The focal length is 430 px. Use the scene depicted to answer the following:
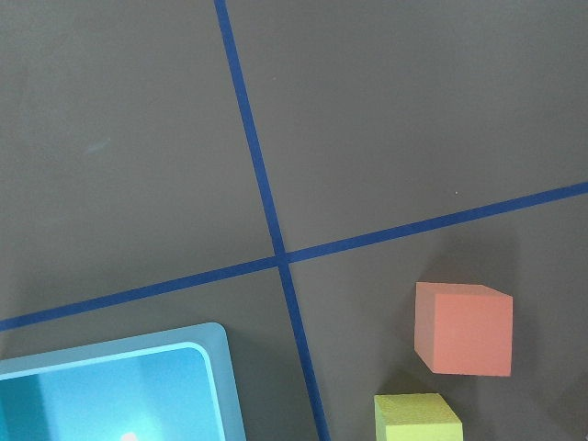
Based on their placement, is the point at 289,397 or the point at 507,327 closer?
the point at 507,327

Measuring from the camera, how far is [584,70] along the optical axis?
384mm

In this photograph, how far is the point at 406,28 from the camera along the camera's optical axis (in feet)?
1.27

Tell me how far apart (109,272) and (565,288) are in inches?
16.49

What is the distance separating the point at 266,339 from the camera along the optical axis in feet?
1.29

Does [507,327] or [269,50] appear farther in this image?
[269,50]

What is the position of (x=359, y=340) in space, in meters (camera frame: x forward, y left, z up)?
(0.392, -0.060, -0.109)

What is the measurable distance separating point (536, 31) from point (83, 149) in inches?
16.86

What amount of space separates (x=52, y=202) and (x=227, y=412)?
0.819 ft

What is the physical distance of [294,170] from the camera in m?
0.39

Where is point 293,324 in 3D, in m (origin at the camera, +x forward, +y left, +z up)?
(0.394, 0.001, -0.095)

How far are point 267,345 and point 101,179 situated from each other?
21.8 cm

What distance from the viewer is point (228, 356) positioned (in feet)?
1.25

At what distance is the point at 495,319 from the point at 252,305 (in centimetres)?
20.5

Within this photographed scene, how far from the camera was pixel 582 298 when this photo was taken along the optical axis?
387 mm

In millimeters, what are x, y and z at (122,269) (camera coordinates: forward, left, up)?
(397, 159, -44)

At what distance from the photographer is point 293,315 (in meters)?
0.39

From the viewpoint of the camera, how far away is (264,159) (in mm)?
392

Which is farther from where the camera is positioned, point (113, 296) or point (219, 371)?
point (113, 296)

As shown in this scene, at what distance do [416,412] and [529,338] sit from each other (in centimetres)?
12.8

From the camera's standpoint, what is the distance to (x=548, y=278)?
0.39 metres
